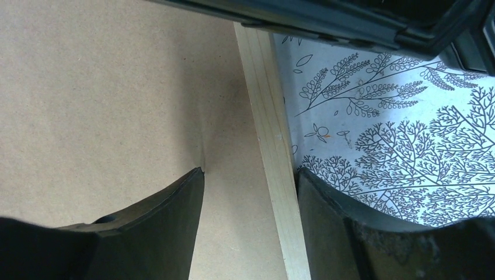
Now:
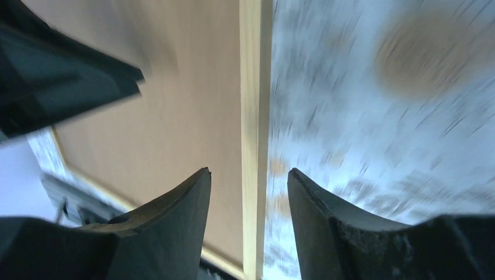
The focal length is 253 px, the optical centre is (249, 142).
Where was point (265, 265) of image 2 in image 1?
out of view
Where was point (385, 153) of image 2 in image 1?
hidden
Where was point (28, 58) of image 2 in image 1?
out of view
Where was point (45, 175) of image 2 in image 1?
out of view
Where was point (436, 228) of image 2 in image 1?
on the gripper
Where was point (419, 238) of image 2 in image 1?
on the gripper
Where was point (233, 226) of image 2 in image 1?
out of view
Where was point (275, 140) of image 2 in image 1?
hidden
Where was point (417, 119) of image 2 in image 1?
hidden
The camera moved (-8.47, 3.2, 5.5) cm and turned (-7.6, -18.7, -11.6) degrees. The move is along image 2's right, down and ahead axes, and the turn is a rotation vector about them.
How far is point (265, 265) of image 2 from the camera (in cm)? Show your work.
In image 1: out of view, so can't triangulate
Depth: about 26.3 cm
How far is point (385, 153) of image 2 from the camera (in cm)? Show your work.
In image 1: hidden, so can't triangulate
Depth: about 15.2 cm
